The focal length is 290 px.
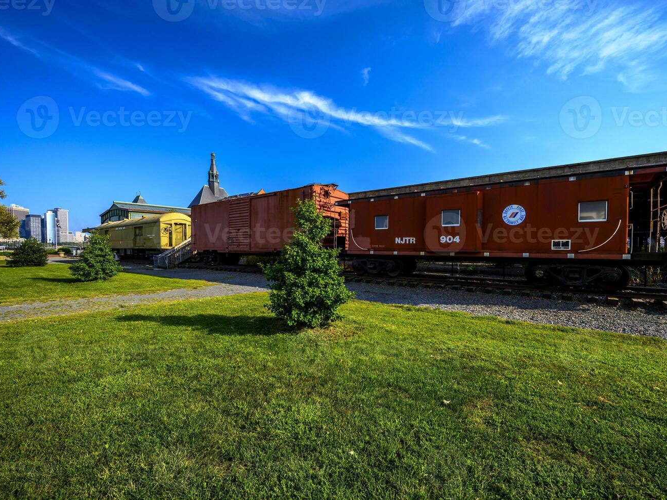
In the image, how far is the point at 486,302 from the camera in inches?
317

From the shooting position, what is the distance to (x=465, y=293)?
9.24m

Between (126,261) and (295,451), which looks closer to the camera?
(295,451)

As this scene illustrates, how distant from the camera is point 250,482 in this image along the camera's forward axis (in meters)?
2.03

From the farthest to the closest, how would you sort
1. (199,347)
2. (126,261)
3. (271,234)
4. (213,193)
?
1. (213,193)
2. (126,261)
3. (271,234)
4. (199,347)

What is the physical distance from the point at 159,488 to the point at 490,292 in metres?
9.37

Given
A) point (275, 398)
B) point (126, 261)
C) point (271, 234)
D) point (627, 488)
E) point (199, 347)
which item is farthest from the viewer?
point (126, 261)

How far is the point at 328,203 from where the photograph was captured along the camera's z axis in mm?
14232

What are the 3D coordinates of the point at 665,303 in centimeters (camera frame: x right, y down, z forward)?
(797, 130, 675)

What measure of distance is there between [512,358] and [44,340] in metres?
7.28

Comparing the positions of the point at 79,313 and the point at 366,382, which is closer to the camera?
the point at 366,382

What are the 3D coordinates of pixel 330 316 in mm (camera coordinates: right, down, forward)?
(-30, 1209, 5337)

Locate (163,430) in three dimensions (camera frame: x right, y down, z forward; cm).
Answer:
(-144, 154, 257)

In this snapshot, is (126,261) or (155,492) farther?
(126,261)

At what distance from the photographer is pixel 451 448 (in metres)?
2.31

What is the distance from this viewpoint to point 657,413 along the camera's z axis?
273 cm

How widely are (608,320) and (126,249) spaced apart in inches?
1362

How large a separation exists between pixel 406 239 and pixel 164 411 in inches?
387

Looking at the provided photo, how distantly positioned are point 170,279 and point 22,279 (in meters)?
6.32

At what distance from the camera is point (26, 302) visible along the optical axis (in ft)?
28.1

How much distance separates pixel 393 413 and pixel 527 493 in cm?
113

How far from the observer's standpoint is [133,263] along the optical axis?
2576cm

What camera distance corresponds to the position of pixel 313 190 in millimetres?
13939
